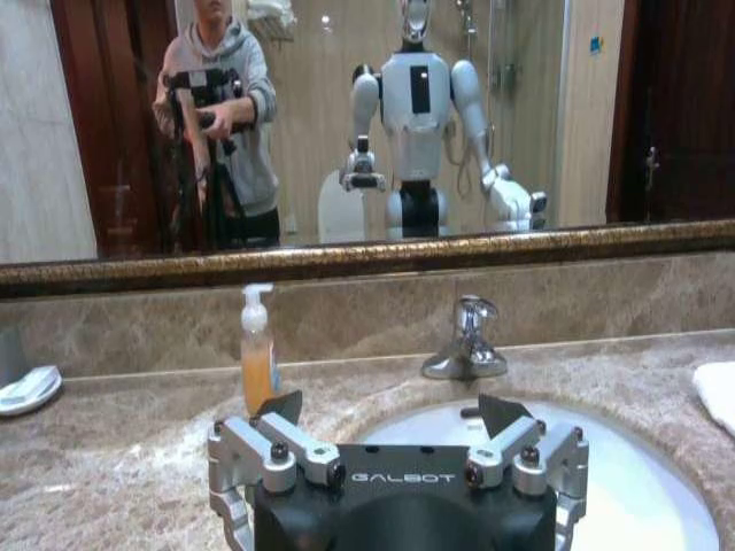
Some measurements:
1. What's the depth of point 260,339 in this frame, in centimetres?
Close to 56.1 centimetres.
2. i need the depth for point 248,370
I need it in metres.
Approximately 0.559 metres.
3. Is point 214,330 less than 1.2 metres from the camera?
yes
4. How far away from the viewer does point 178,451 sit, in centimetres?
It's roughly 49.7 centimetres from the lens.
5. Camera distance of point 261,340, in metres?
0.563 metres.
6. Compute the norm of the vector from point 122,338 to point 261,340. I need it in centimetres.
29.0 centimetres or so.
